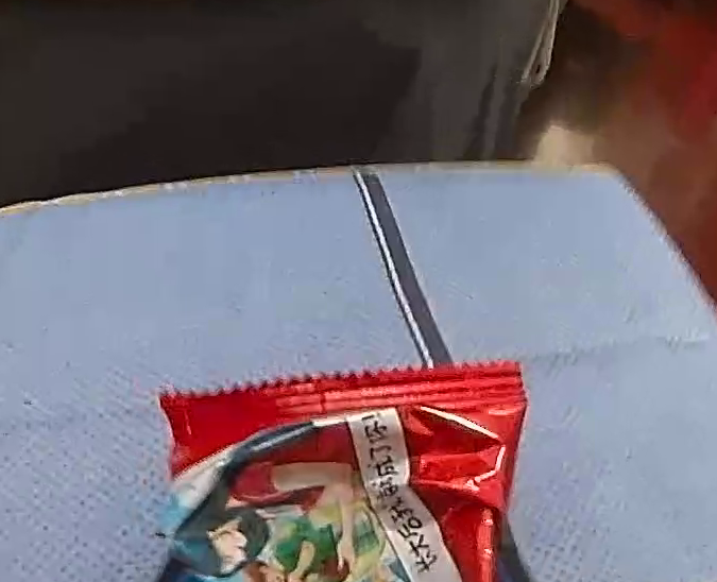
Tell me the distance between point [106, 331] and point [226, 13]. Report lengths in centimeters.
They're about 19 cm apart.

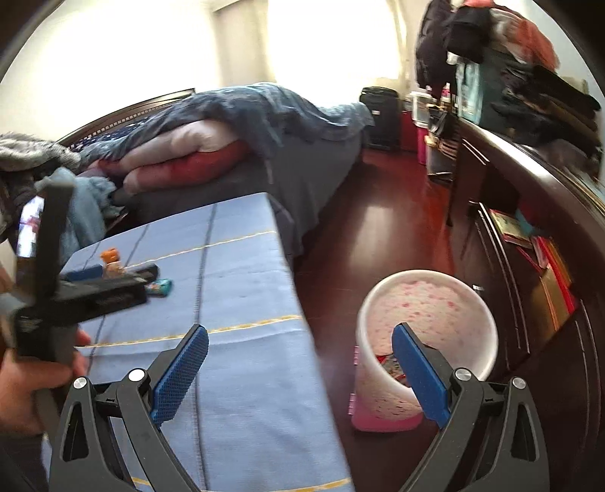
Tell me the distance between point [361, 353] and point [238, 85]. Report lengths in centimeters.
They're about 363 cm apart.

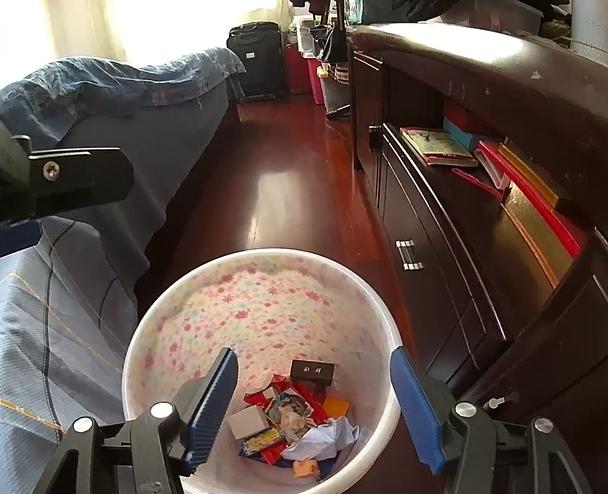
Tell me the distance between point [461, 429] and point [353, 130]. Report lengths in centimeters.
They're about 119 cm apart.

